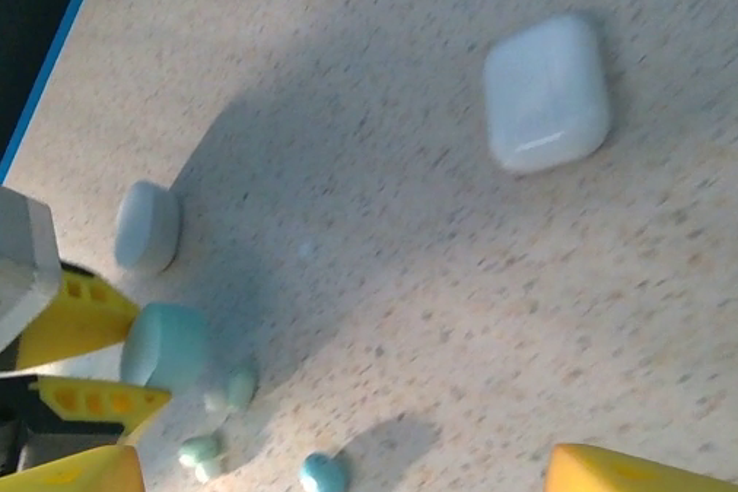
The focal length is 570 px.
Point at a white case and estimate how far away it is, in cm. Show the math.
Pixel: (544, 91)
Edge pixels: (485, 104), (606, 83)
Size in pixels = sqrt((606 - 485)^2 + (104 - 83)^2) = 123 px
True size: about 4.3 cm
Depth = focal length * true size / size in pixels = 570 * 4.3 / 123 = 19.9 cm
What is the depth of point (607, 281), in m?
0.20
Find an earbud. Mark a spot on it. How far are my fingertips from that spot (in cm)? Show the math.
Where the fingertips would meet: pixel (343, 475), depth: about 9.3 cm
Earbud: pixel (321, 483), depth: about 23.1 cm
Forward = object depth - fingertip depth = 23.1 - 9.3 = 13.8 cm
Right of the fingertips: about -0.7 cm
Down from the fingertips: about 5.5 cm
Distance = sqrt(forward^2 + right^2 + down^2) = sqrt(13.8^2 + (-0.7)^2 + 5.5^2) = 14.9 cm
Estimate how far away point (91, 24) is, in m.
0.57
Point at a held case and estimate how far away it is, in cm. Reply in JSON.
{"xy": [165, 346], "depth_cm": 24.8}
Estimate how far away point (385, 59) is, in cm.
29.2
